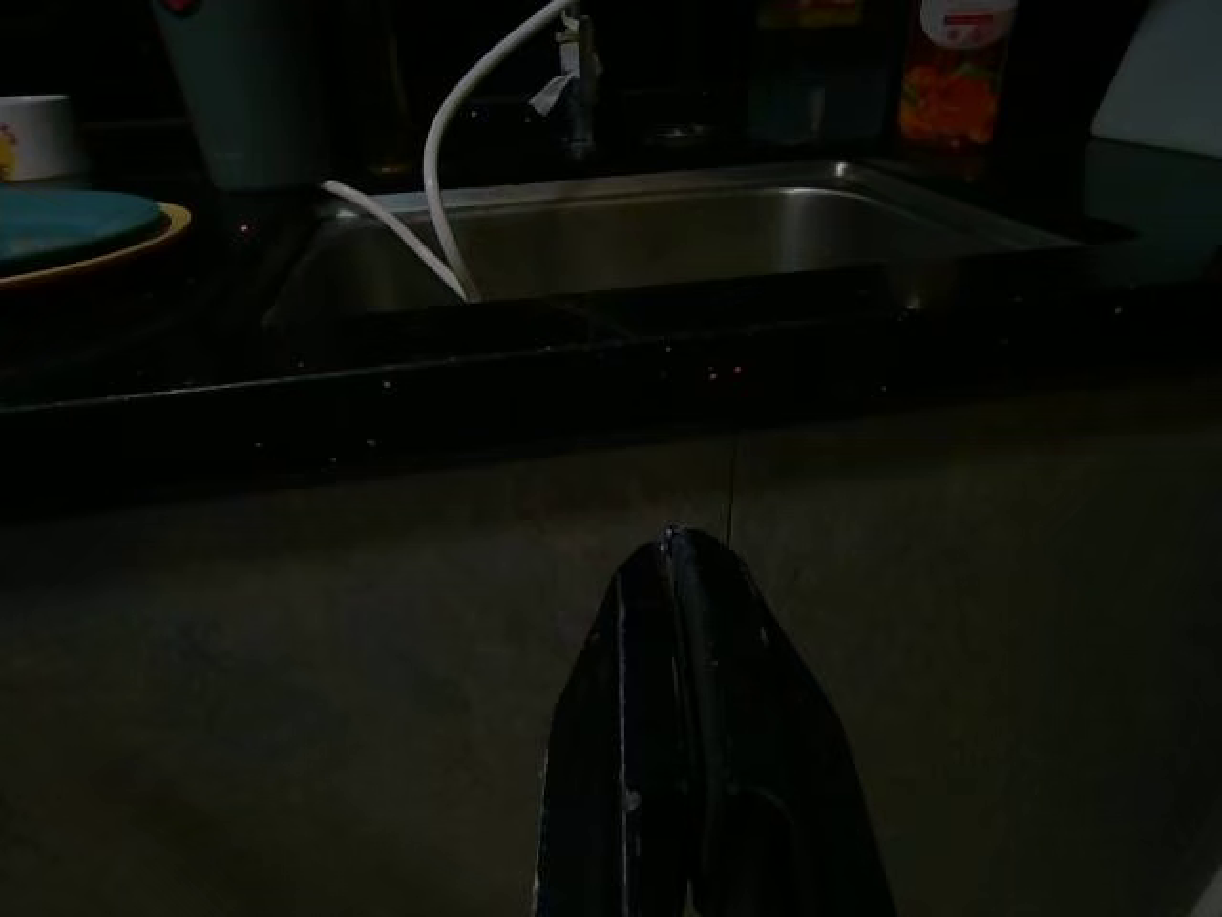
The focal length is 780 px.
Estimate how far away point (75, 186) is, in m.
0.641
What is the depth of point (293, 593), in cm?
39.3
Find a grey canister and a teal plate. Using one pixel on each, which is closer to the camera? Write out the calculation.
Grey canister: at (243, 56), depth ~ 61.3 cm
Teal plate: at (134, 218), depth ~ 46.0 cm
Compare the depths: 46.0 < 61.3
Closer to the camera: teal plate
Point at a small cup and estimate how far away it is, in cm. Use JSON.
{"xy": [41, 144], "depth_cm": 62.8}
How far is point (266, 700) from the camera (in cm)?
42.6
